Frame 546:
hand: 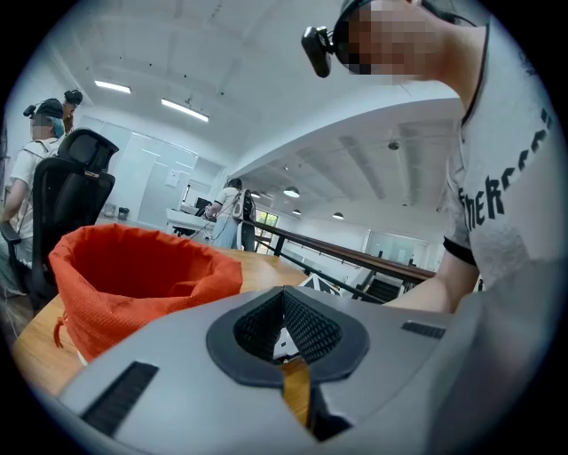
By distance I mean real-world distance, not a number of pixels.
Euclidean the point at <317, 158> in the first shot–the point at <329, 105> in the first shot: 232 cm.
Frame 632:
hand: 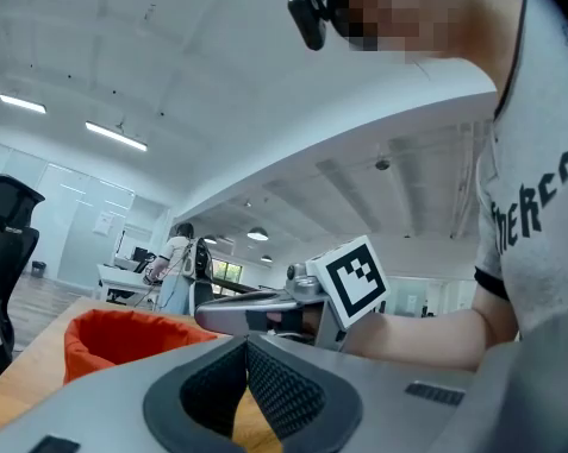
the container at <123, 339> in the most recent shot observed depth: 16 cm.
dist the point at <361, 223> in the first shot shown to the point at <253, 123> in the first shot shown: 502 cm.
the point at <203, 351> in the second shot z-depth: 7 cm.
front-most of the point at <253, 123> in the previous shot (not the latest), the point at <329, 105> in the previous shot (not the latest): The point at <329, 105> in the previous shot (not the latest).
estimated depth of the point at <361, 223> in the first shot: 479 cm.
